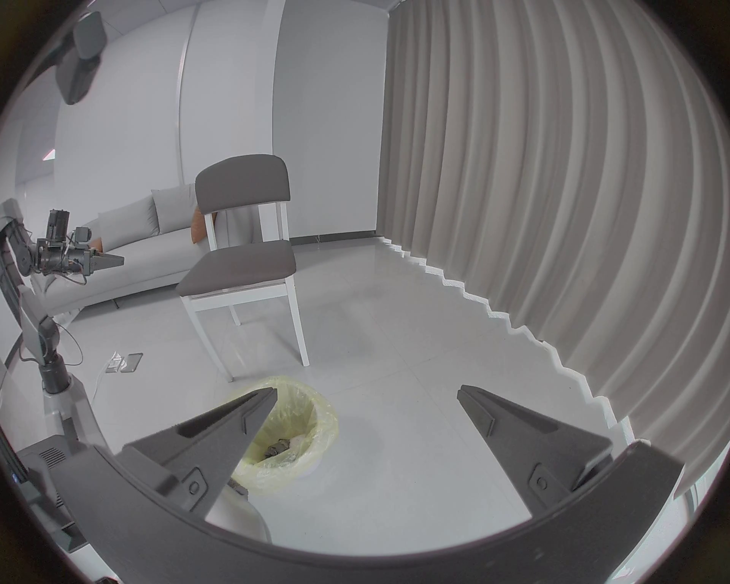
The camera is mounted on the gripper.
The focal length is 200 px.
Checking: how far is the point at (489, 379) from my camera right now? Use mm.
around 763 millimeters
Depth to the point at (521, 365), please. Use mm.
around 819 millimeters
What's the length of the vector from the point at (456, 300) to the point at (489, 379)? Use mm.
around 601 millimeters
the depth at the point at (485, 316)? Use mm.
around 1189 millimeters
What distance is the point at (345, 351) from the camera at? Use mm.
around 974 millimeters
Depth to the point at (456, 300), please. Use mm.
around 1249 millimeters
